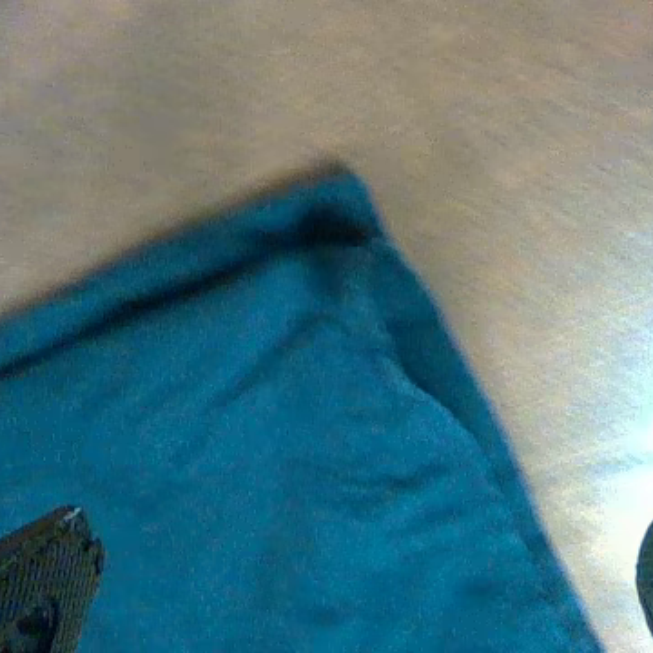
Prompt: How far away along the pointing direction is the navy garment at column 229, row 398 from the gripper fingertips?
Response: roughly 15.3 cm

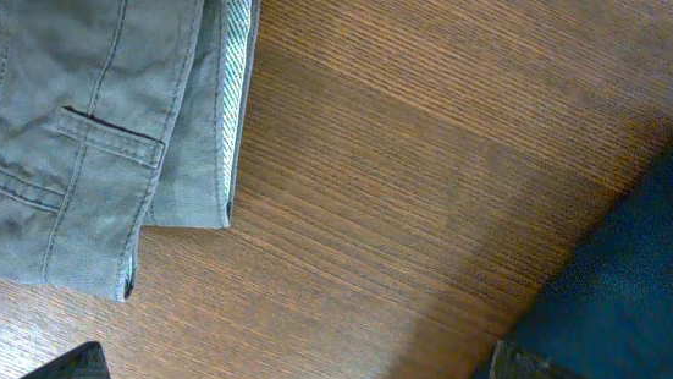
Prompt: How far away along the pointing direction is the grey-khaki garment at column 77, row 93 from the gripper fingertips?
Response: roughly 10.7 cm

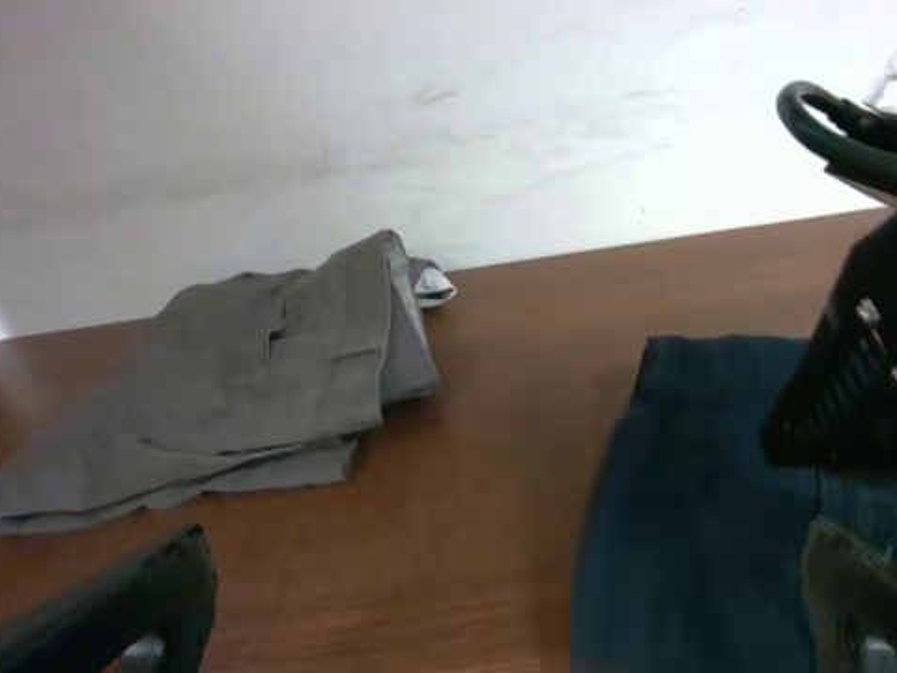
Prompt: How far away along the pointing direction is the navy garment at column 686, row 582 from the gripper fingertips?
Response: roughly 12.3 cm

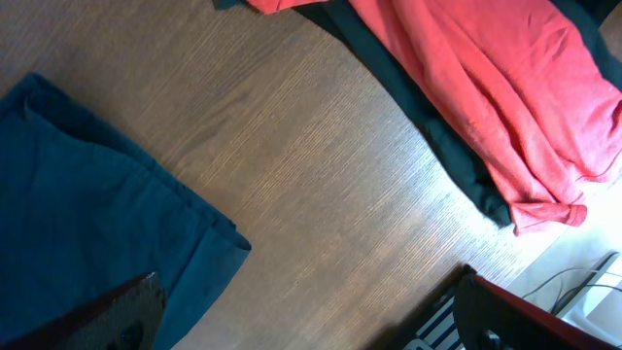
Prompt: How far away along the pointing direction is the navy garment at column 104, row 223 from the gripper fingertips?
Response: roughly 21.6 cm

